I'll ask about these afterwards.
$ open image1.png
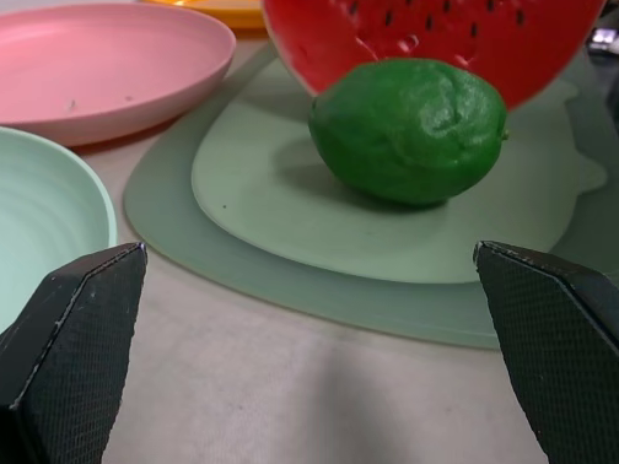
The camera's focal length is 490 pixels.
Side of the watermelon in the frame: right.
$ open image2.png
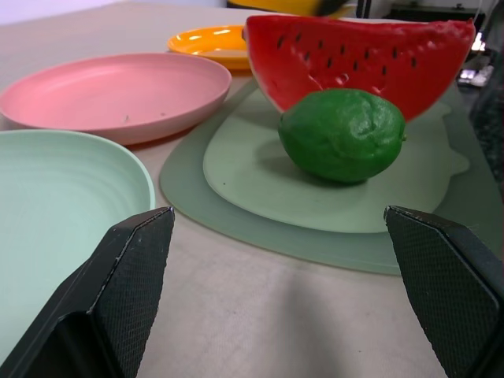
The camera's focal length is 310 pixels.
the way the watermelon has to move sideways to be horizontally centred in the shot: left.
